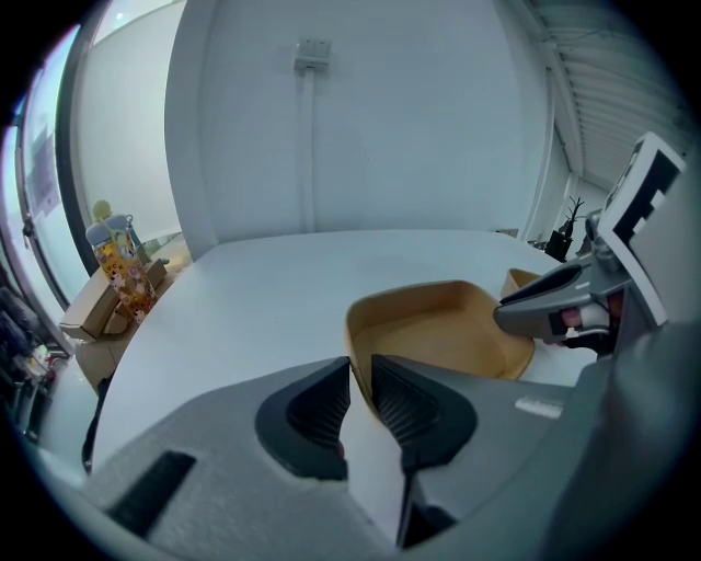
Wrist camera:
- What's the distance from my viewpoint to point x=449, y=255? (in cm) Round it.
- Approximately 38 centimetres
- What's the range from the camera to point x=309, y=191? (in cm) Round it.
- Approximately 43 centimetres
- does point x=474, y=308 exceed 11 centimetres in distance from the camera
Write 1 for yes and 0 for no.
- 1
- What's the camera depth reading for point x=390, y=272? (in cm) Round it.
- Approximately 31 centimetres
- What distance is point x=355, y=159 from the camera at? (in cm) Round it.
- Approximately 42 centimetres
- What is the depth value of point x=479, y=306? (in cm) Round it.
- Approximately 17 centimetres
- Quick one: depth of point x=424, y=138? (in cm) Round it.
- Approximately 44 centimetres
